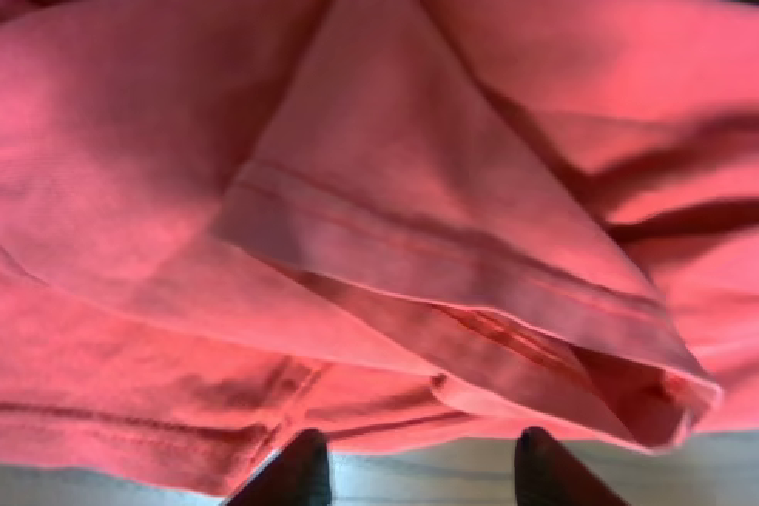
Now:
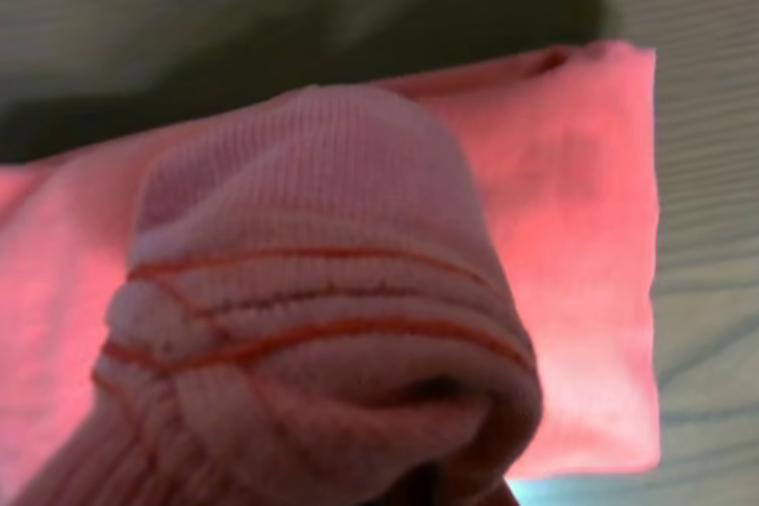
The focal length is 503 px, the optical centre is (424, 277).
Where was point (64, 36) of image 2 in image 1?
out of view
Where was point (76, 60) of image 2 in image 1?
out of view
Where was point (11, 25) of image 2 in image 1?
out of view
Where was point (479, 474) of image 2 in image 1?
on the gripper
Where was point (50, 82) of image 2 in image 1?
out of view
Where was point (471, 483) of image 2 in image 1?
on the gripper
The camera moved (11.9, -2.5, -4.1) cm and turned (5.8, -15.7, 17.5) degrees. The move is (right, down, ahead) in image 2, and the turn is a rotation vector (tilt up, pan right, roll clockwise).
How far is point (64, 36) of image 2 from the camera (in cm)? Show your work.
Match in image 1: out of view, so can't triangulate
Estimated depth ≈ 16.6 cm
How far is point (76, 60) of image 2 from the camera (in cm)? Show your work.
Match in image 1: out of view, so can't triangulate
Estimated depth ≈ 16.9 cm
